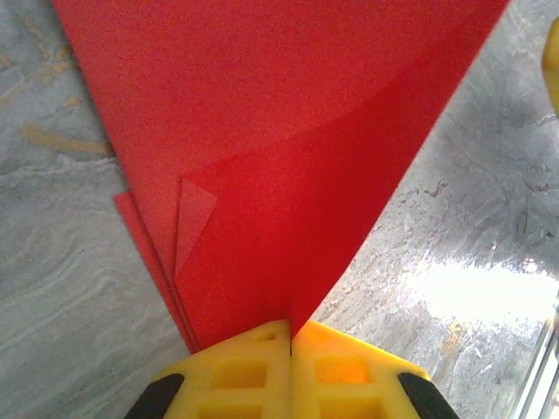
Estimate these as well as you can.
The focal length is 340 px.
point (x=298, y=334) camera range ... 7.9 centimetres
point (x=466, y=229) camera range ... 15.6 centimetres
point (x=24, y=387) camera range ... 6.5 centimetres
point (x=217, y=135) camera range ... 8.6 centimetres
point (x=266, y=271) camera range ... 9.6 centimetres
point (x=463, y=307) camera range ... 15.9 centimetres
